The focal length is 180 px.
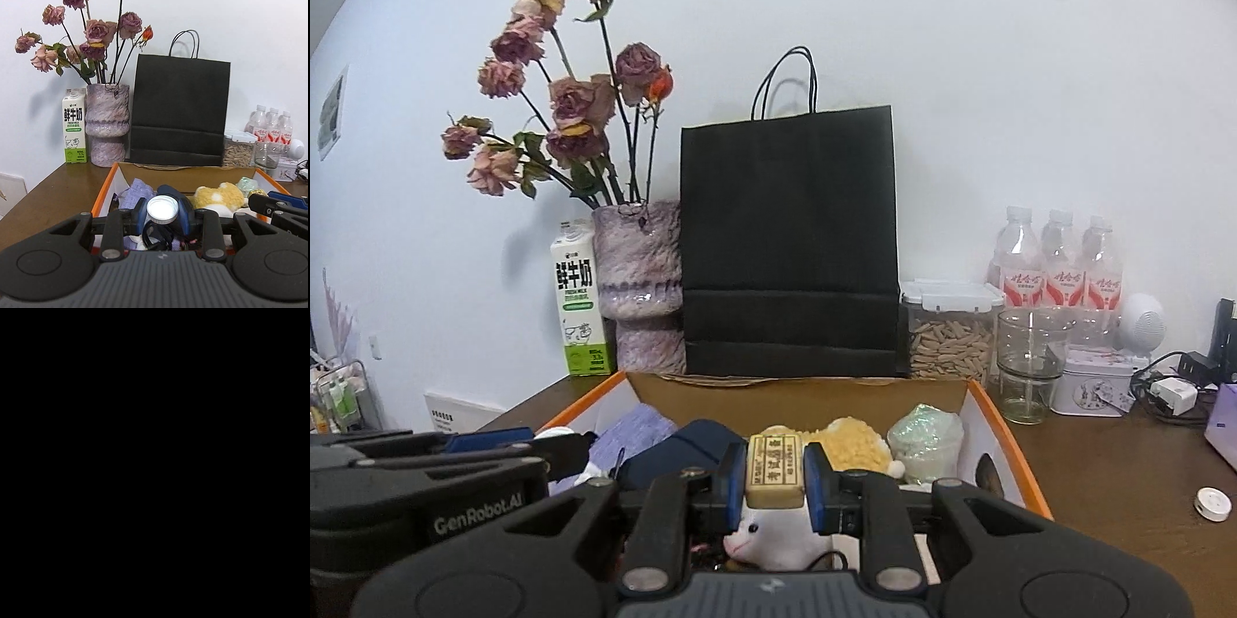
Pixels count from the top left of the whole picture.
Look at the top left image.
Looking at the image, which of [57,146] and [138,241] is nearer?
[138,241]

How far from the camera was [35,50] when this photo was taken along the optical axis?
1.694 ft

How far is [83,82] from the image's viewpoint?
55.7 cm

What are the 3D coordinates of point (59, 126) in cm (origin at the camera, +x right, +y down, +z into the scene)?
(-36.8, -10.8, 61.0)

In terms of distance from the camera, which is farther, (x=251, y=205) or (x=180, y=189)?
(x=180, y=189)

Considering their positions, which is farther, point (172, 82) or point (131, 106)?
point (131, 106)

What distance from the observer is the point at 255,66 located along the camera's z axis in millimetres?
492

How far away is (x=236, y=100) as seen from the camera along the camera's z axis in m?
0.539

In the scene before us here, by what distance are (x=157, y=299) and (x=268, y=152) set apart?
57.6 centimetres

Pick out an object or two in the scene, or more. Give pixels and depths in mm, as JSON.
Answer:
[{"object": "mottled purple vase", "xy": [108, 125], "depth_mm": 469}, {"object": "lilac knitted cloth", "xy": [137, 190], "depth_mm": 297}, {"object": "brown desk", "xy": [54, 196], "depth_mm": 347}, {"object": "milk carton", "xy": [74, 127], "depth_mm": 502}, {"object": "yellow plush toy", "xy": [222, 195], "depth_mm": 284}, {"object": "open cardboard box", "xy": [104, 187], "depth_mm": 263}]

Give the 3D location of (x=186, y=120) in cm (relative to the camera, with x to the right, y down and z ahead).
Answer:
(8.6, -9.0, 46.5)

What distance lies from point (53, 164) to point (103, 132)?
365mm

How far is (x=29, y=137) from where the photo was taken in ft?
2.078

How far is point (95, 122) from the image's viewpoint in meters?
0.465

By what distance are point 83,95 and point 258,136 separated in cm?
57.3

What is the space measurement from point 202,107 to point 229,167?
17.7 cm

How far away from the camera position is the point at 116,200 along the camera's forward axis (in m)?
0.289

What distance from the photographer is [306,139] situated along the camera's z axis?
0.550m
